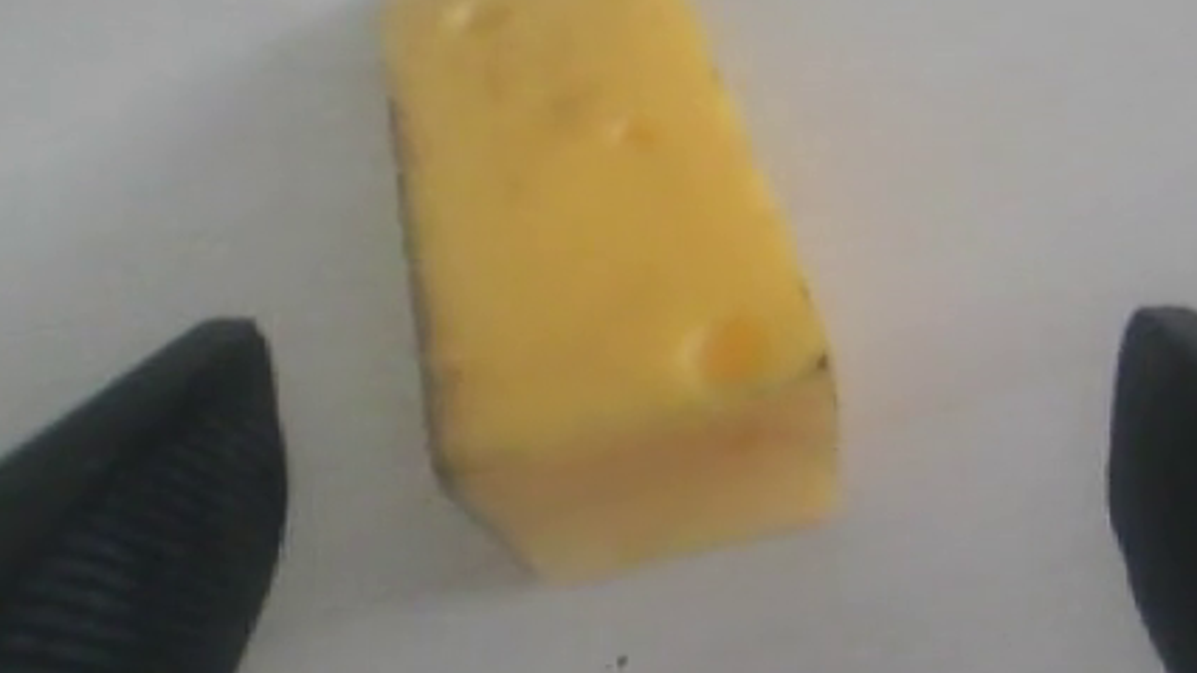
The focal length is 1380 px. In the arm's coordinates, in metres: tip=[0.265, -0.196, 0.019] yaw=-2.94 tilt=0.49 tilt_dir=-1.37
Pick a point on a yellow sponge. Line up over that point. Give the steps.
Yellow sponge: pixel (609, 257)
Spot straight below the gripper: (719, 508)
Offset right in the picture ~ -0.010 m
Offset up in the picture ~ 0.023 m
Picture right, in the arm's axes = (cos(yaw), sin(yaw)) = (cos(-2.94), sin(-2.94)) = (-0.980, -0.200)
Picture up, in the arm's axes = (-sin(yaw), cos(yaw)) = (0.200, -0.980)
Move = offset right * picture right + offset up * picture up = -0.010 * (-0.980, -0.200) + 0.023 * (0.200, -0.980) = (0.014, -0.021) m
New position = tip + move = (0.265, -0.196) + (0.014, -0.021) = (0.279, -0.217) m
Length of the move = sqrt(0.014**2 + (-0.021)**2) = 0.025 m
Lined up to begin with (within 0.02 m)? 0.025 >= 0.02, so no
